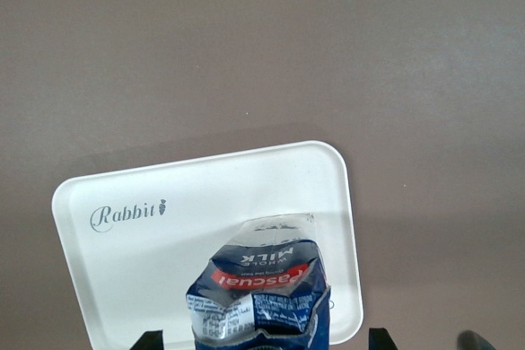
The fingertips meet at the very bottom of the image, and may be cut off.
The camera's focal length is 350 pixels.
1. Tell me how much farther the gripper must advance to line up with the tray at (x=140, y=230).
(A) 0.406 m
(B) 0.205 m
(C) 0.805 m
B
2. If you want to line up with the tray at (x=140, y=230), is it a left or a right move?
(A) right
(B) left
B
